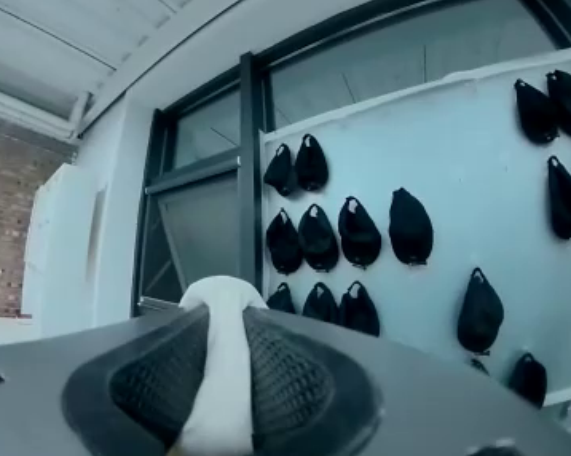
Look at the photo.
Range to pixel (145, 259)?
A. 2.61 metres
B. 1.46 metres
C. 4.65 metres

B

Pixel (53, 188): less than 0.61 metres from camera?
A. No
B. Yes

A

How far is pixel (198, 82) from pixel (281, 110)?
A. 0.37 metres
B. 1.26 metres
C. 0.68 metres

C

how far is it pixel (190, 214) to pixel (53, 188)
A. 0.55 metres
B. 1.76 metres
C. 0.99 metres

C

